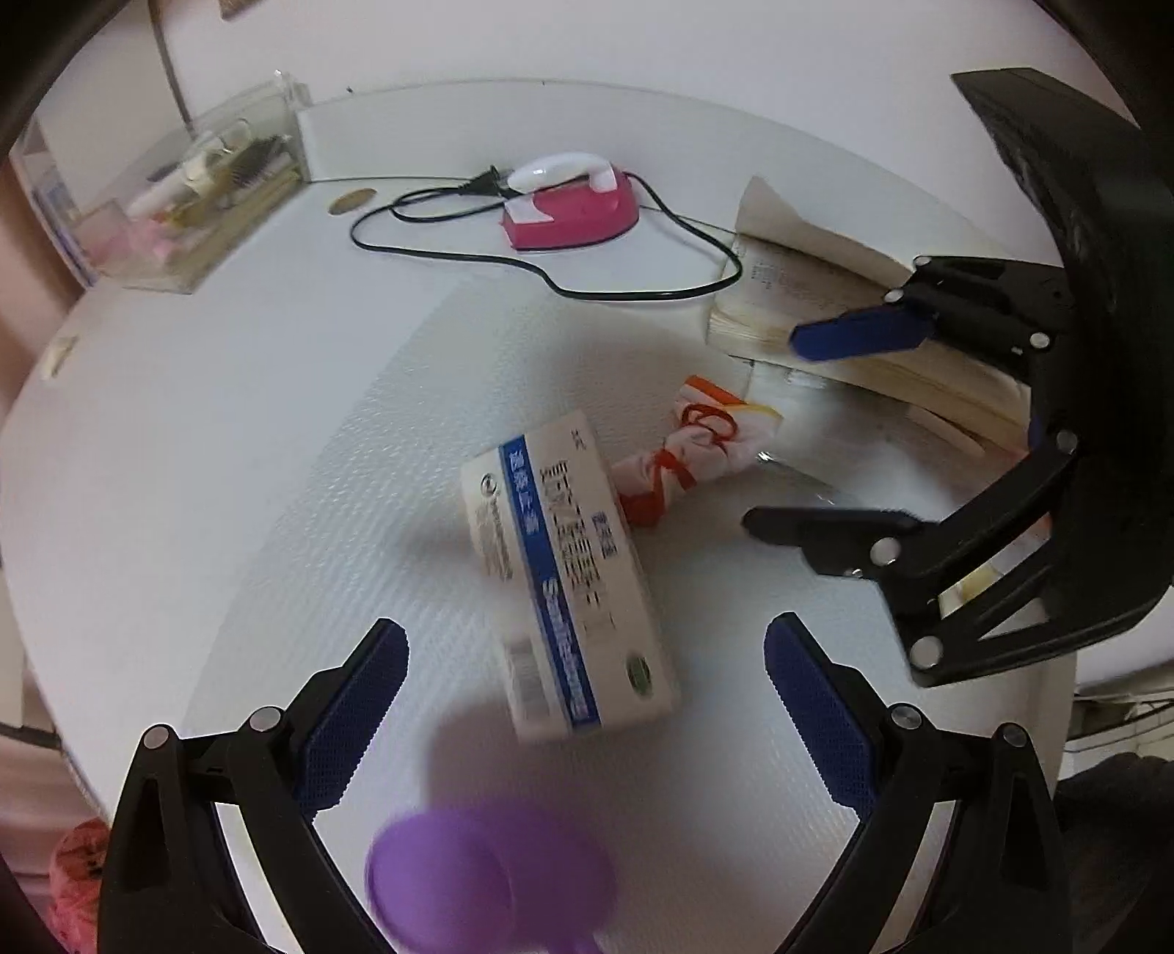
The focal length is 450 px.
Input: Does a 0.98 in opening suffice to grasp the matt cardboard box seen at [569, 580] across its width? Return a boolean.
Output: False
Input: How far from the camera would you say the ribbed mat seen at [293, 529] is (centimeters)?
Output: 18.5 cm
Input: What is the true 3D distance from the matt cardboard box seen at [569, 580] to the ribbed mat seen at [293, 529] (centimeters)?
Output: 14.0 cm
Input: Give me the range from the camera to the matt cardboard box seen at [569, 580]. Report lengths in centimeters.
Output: 14.7 cm
